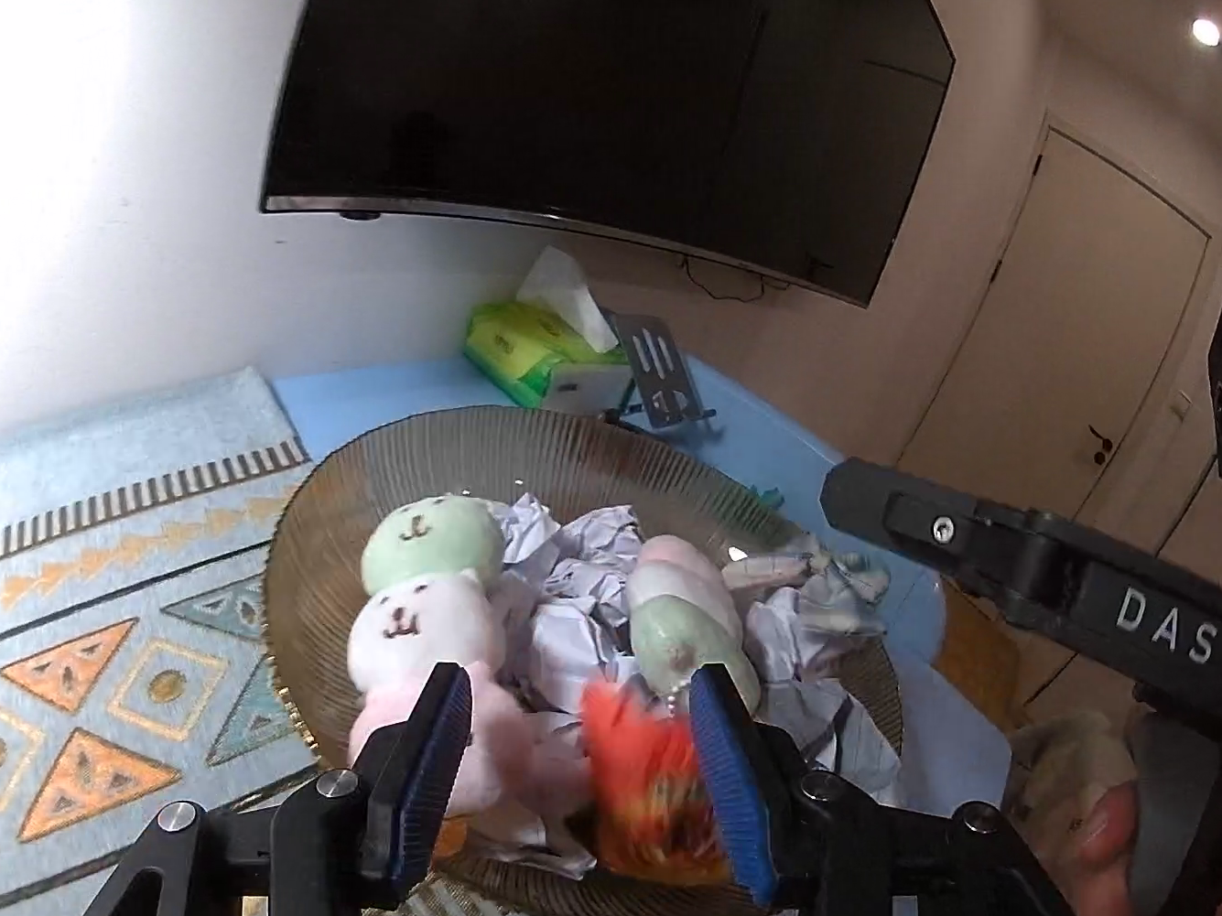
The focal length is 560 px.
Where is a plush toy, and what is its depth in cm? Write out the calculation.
Position in the image: (441, 534)
Endpoints: (365, 546), (504, 540)
Size in the image = √((504 − 365)² + (546 − 540)²) = 139 px
Physical size ≈ 4.6 cm
Depth = focal length × physical size / size in the image = 560 × 4.6 / 139 = 18.5 cm
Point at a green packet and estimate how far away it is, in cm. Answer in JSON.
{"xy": [537, 361], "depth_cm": 41.9}
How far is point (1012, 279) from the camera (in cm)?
145.2
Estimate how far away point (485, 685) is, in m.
0.140
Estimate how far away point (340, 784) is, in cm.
7.4
